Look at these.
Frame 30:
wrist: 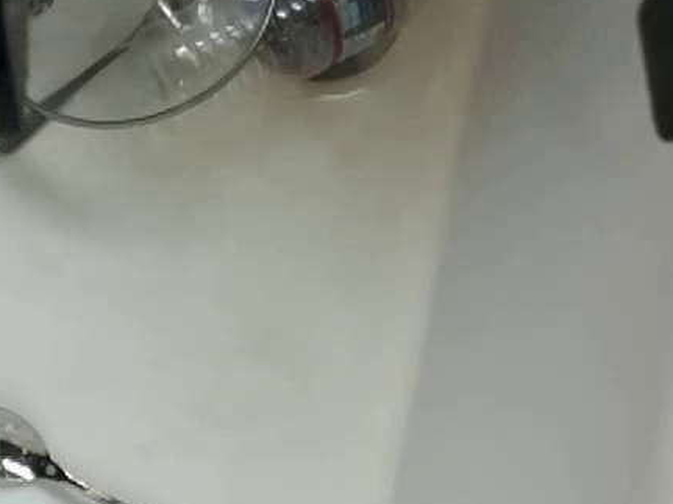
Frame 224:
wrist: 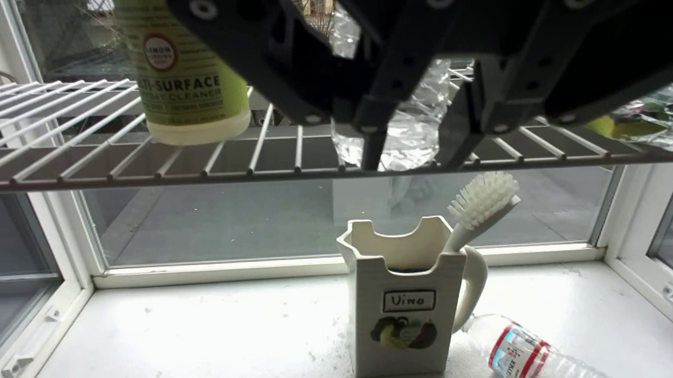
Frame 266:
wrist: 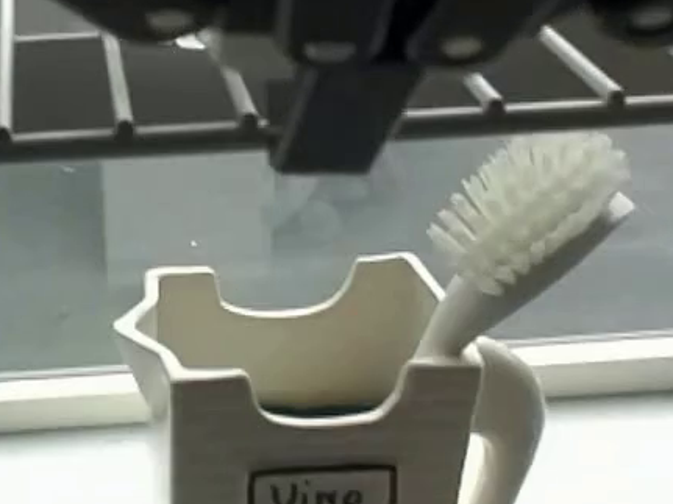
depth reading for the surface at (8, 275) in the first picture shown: 32.7cm
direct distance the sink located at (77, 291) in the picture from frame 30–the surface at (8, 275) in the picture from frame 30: 2.1cm
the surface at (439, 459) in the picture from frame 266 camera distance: 50.4cm
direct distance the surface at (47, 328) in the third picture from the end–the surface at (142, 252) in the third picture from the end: 3.7cm
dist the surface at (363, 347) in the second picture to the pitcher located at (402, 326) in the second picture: 6.0cm
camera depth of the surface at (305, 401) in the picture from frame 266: 60.2cm
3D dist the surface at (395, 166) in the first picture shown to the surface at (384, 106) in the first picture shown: 1.9cm
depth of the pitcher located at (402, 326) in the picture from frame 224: 48.3cm
